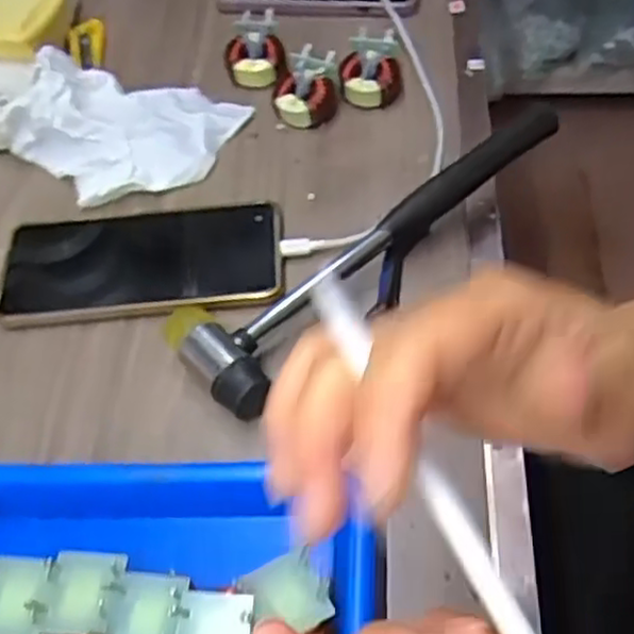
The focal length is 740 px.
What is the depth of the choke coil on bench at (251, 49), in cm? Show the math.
Edge pixels: (267, 8), (267, 89)
Real span across the view ≈ 5.8 cm
Span in the image = 89 - 8 = 81 px
Depth = focal length * real span / span in the image = 740 * 5.8 / 81 = 53.0 cm
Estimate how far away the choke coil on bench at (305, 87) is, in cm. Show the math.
Edge pixels: (306, 43), (306, 129)
Real span across the view ≈ 5.9 cm
Span in the image = 129 - 43 = 86 px
Depth = focal length * real span / span in the image = 740 * 5.9 / 86 = 50.8 cm
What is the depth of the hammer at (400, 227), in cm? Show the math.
Edge pixels: (222, 407), (538, 105)
Real span across the view ≈ 25.3 cm
Span in the image = sqrt((538 - 222)^2 + (407 - 105)^2) = 437 px
Depth = focal length * real span / span in the image = 740 * 25.3 / 437 = 42.8 cm
